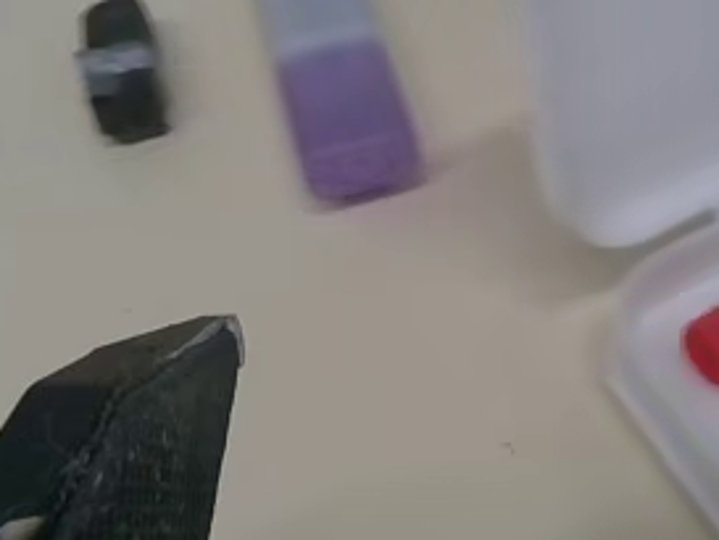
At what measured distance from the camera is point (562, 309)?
8.15 inches

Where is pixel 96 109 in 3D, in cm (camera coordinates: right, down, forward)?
(-5.9, -3.7, 24.8)

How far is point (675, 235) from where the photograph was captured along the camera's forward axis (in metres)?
0.209

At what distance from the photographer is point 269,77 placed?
0.263 metres

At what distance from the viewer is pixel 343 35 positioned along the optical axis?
244mm

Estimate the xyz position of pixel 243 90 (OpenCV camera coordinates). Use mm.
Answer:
(-28, -44, 262)

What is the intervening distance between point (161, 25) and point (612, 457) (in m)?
0.168

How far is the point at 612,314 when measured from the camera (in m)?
0.204

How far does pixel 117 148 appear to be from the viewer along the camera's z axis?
0.840ft

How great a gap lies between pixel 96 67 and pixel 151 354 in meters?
0.172

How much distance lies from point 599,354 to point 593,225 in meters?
0.026

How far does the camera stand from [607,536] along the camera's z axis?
17.9cm

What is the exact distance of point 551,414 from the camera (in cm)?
19.5

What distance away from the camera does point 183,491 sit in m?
0.089

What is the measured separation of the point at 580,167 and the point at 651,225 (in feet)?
0.079

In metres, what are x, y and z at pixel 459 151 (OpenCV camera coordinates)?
(0.023, -0.027, 0.237)

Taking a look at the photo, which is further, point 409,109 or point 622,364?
point 409,109

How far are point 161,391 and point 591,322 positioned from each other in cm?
13.3

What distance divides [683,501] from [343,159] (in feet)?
0.327
